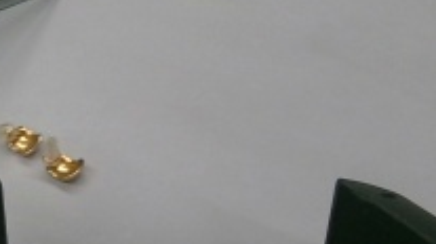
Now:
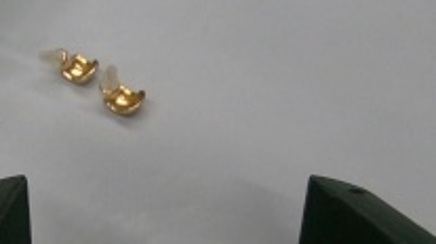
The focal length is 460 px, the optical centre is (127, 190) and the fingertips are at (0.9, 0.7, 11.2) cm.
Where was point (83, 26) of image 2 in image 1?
[28, 102]
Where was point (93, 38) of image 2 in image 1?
[38, 113]
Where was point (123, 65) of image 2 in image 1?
[64, 136]
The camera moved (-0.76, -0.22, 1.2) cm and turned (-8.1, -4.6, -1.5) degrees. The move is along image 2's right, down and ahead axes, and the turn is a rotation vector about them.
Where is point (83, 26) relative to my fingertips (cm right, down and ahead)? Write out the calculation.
Same point in image 1: (28, 102)
Lens distortion: small
Corrected for the turn = (28, 102) rotated by (8.1, 4.6, 1.5) degrees = (66, 32)
Parallax in x = 66 - 83 = -17 px
Pixels from centre = 66 - 127 = -61 px
Depth = (focal length × move right - pixels from centre × move ahead) / parallax = (460 × (-0.76) - (-61) × 1.2) / (-17) = (-349.6 - (-73.2)) / (-17) = -276.4 / (-17) = 16.3 cm
Right of the camera = (x - centre x) × depth / focal length = (83 - 127) × 16.3 / 460 = -1.6 cm
Down from the camera = (y - centre y) × depth / focal length = (26 - 190) × 16.3 / 460 = -5.8 cm
Offset = (right, down, depth) - fingertips = (-1.6, -5.8, 16.3) - (0.9, 0.7, 11.2) = (-2.5, -6.5, 5.1) cm
Between the fingers? no
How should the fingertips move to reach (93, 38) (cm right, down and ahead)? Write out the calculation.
Same point in image 1: (38, 113)
Lens distortion: small
Corrected for the turn = (38, 113) rotated by (8.1, 4.6, 1.5) degrees = (76, 44)
Parallax in x = 76 - 93 = -17 px
Pixels from centre = 76 - 127 = -51 px
Depth = (focal length × move right - pixels from centre × move ahead) / parallax = (460 × (-0.76) - (-51) × 1.2) / (-17) = (-349.6 - (-61.2)) / (-17) = -288.4 / (-17) = 17.0 cm
Right of the camera = (x - centre x) × depth / focal length = (93 - 127) × 17.0 / 460 = -1.3 cm
Down from the camera = (y - centre y) × depth / focal length = (38 - 190) × 17.0 / 460 = -5.6 cm
Offset = (right, down, depth) - fingertips = (-1.3, -5.6, 17.0) - (0.9, 0.7, 11.2) = (-2.2, -6.3, 5.8) cm
Between the fingers? no
